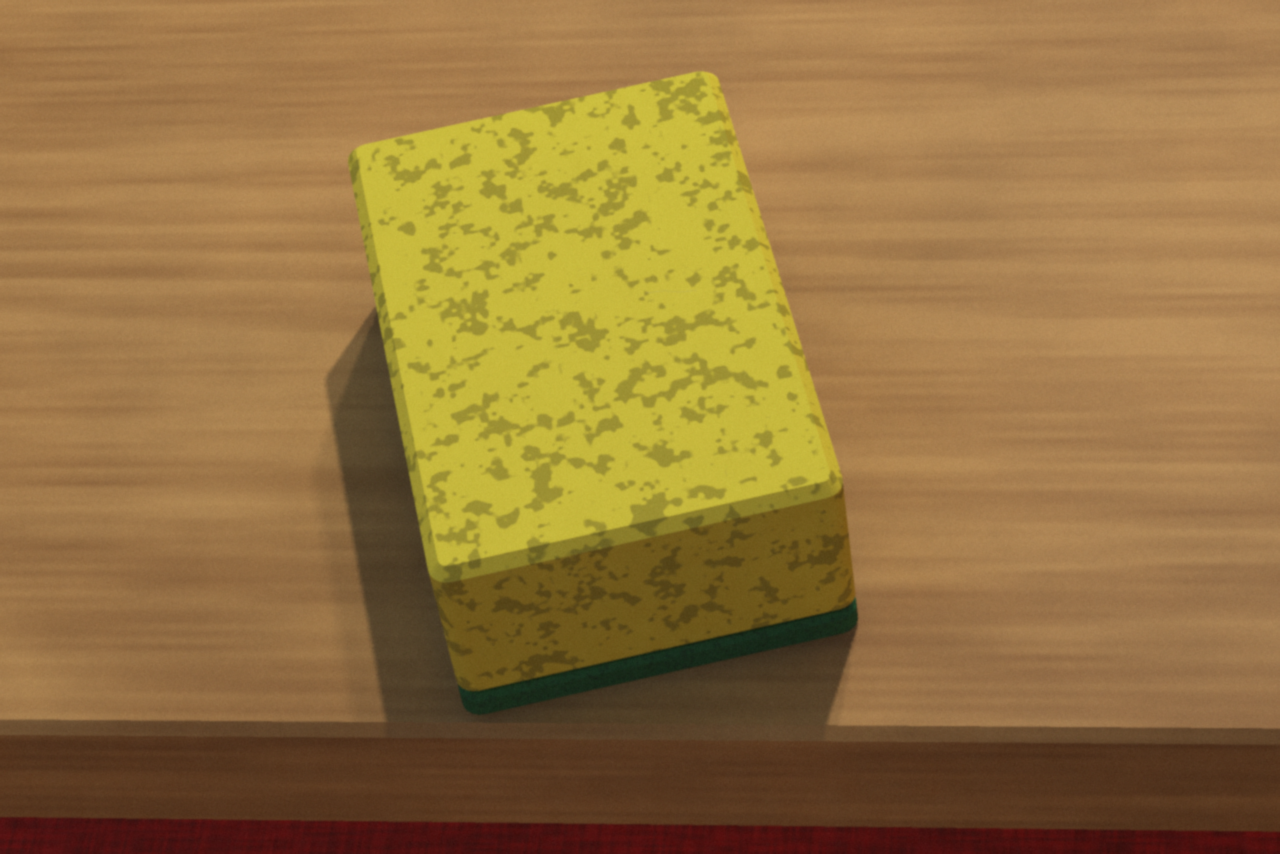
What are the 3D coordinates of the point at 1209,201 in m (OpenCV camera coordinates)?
(0.111, -0.044, 0.682)

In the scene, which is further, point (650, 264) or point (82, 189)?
point (82, 189)

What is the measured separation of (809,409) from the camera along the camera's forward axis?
0.604 m

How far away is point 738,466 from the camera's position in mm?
598

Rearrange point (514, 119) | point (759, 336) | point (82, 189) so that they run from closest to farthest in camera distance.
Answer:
1. point (759, 336)
2. point (514, 119)
3. point (82, 189)

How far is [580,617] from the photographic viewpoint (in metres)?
0.604

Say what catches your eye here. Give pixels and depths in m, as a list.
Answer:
- sponge (601, 394): 0.612 m

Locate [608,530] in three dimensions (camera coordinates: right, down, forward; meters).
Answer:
(-0.005, 0.018, 0.592)

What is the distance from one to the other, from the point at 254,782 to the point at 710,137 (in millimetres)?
146

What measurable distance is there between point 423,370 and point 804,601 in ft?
0.260

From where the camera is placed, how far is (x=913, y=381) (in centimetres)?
66.0

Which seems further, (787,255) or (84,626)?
(787,255)

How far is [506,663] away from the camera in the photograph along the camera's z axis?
609 mm

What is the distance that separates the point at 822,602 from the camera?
2.012 ft

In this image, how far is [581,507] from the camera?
596mm

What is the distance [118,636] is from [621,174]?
126mm

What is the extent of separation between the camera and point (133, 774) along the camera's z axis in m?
0.637
